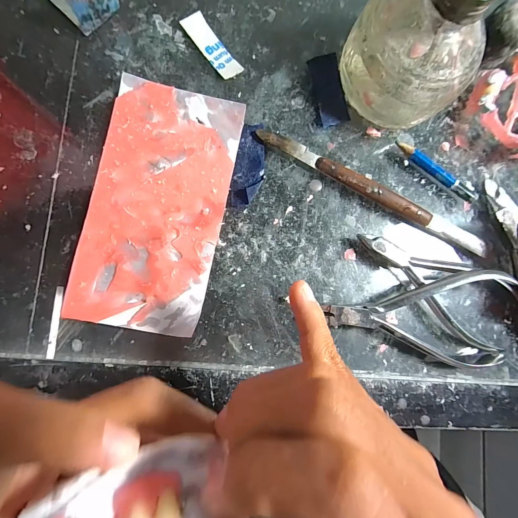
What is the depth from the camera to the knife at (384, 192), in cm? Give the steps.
Edge pixels: (257, 129), (486, 253)
Physical size across the view ~ 17.1 cm
Size in pixels = sqrt((486 - 257)**2 + (253 - 129)**2) = 260 px
Focal length ~ 290 px
Distance = focal length * physical size / size in pixels = 290 * 17.1 / 260 = 19.1 cm
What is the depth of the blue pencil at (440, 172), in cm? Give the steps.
Edge pixels: (395, 143), (474, 201)
Physical size across the view ~ 6.7 cm
Size in pixels = sqrt((474 - 395)**2 + (201 - 143)**2) = 98 px
Distance = focal length * physical size / size in pixels = 290 * 6.7 / 98 = 19.8 cm
